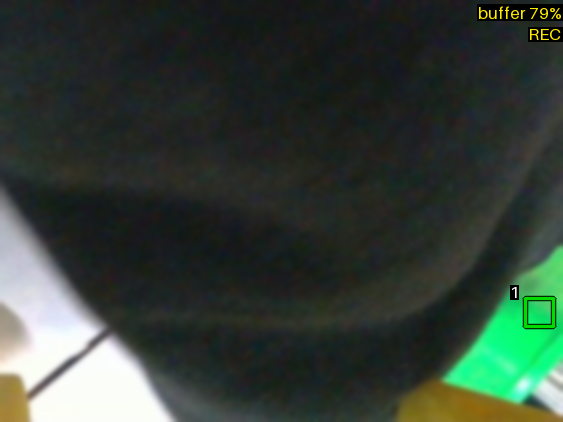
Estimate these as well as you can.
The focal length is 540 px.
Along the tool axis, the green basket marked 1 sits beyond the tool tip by 0.24 metres.
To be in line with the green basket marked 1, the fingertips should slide 0.24 metres right.
